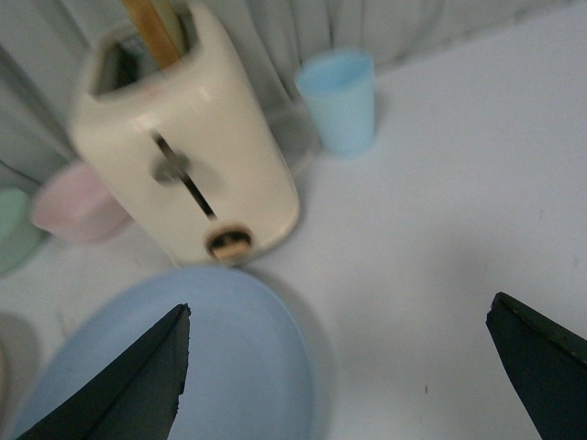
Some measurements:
Measured from the fingertips, the blue plate located at (249, 382) is 21.5 cm away.
